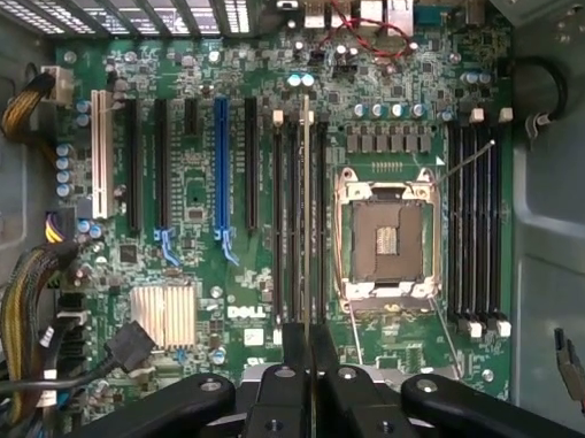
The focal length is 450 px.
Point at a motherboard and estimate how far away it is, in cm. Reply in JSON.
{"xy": [254, 185], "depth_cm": 31.3}
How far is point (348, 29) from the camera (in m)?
0.32
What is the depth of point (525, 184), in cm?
31.9
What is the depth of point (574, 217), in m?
0.27
